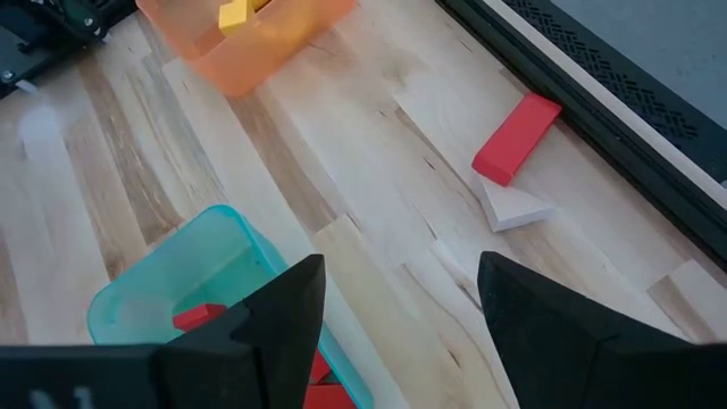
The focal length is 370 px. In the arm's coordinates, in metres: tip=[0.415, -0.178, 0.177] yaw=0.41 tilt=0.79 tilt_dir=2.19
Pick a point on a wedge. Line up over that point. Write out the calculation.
Wedge: at (517, 209)
Going straight down, the gripper lands at: (433, 324)
Error right in the picture ≈ 0.063 m
Error up in the picture ≈ 0.073 m
Picture right, in the arm's axes = (cos(yaw), sin(yaw)) = (cos(0.41), sin(0.41)) = (0.917, 0.399)
Picture up, in the arm's axes = (-sin(yaw), cos(yaw)) = (-0.399, 0.917)
Move = error right × picture right + error up × picture up = 0.063 × (0.917, 0.399) + 0.073 × (-0.399, 0.917) = (0.029, 0.092) m
Goal = tip + move = (0.415, -0.178) + (0.029, 0.092) = (0.444, -0.086) m
Length of the move = √(0.029² + 0.092²) = 0.096 m
Lined up before the move (within 0.02 m)? 0.096 ≥ 0.02, so no
